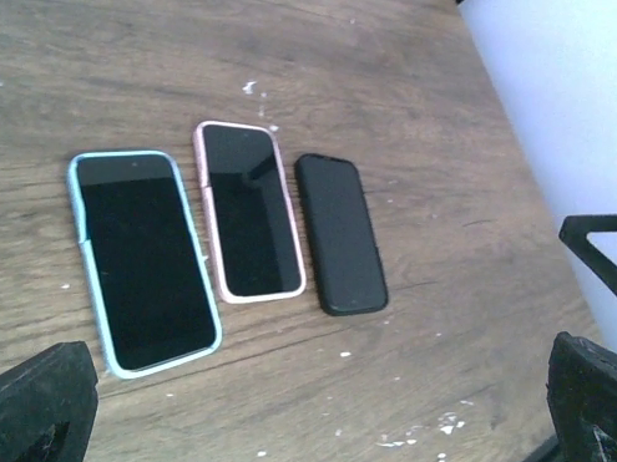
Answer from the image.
Q1. How far forward, along the gripper's axis, is the smaller black phone seen at <347, 264> from the tips of the jaws (cm)? Round it. Number only.
A1. 30

Q2. For the next grasp on the smaller black phone seen at <347, 264>, shift left or shift right?
A2. right

